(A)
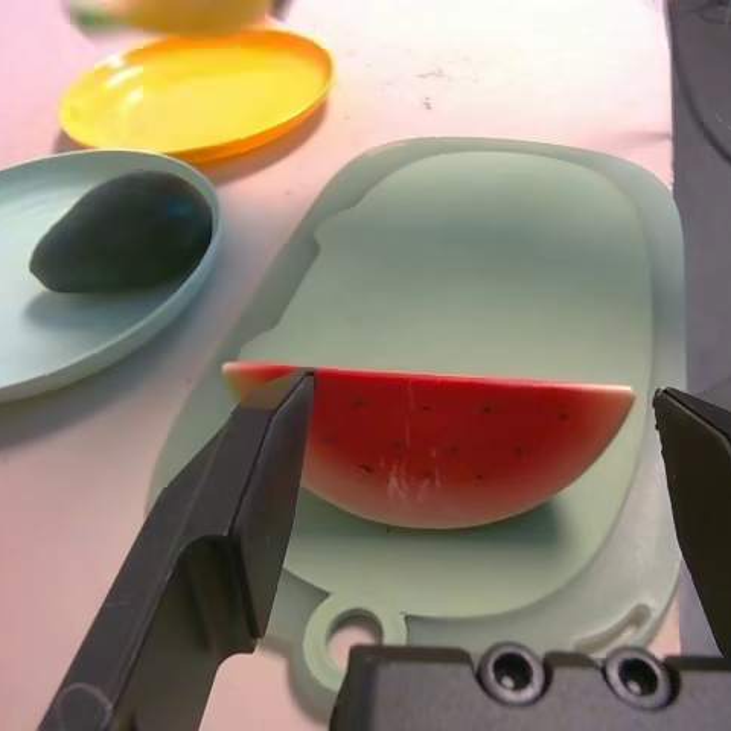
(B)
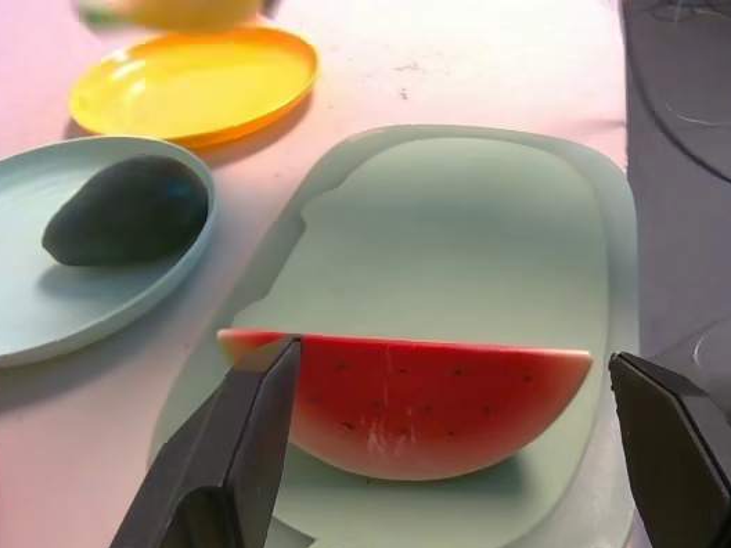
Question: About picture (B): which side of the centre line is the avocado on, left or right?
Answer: left

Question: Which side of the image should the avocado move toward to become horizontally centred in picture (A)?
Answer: right

